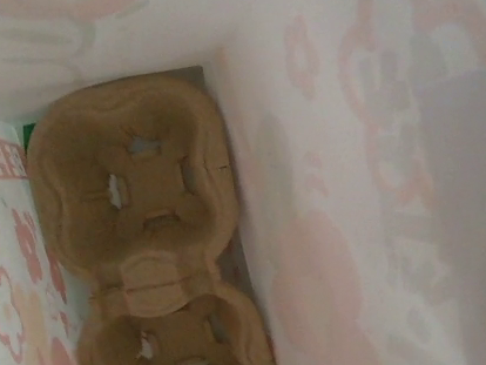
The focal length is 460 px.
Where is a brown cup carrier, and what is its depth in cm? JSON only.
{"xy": [130, 173], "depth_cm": 28.4}
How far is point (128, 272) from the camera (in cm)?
25.1
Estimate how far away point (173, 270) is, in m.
0.247
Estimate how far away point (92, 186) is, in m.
0.268
